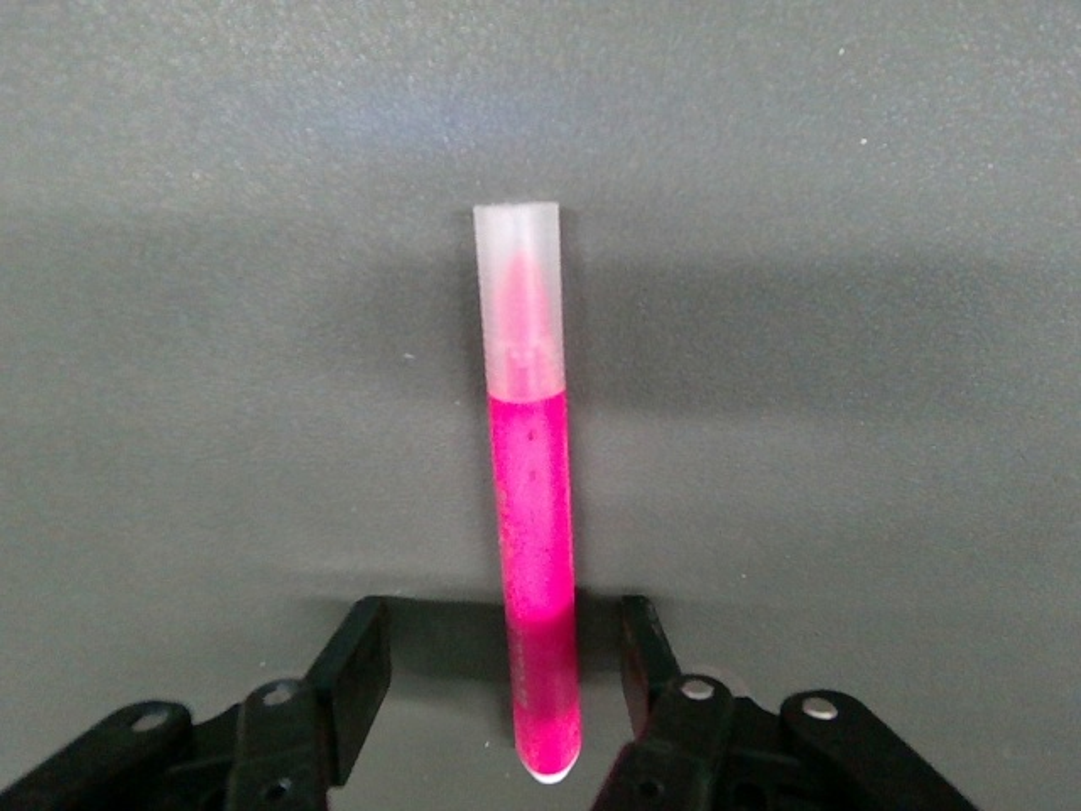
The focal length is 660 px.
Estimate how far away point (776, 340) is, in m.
0.13
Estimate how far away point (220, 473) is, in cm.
14.7
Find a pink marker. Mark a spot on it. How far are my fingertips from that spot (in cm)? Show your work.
Where the fingertips would meet: at (504, 660), depth ≈ 16.4 cm
Pink marker: at (516, 235), depth ≈ 11.9 cm
Ahead = object depth - fingertip depth = 11.9 - 16.4 = -4.5 cm
Right of the fingertips ≈ 0.5 cm
Down from the fingertips ≈ -9.5 cm
Straight-line distance = √(ahead² + right² + down²) = √((-4.5)² + 0.5² + (-9.5)²) = 10.5 cm
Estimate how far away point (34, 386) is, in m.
0.14
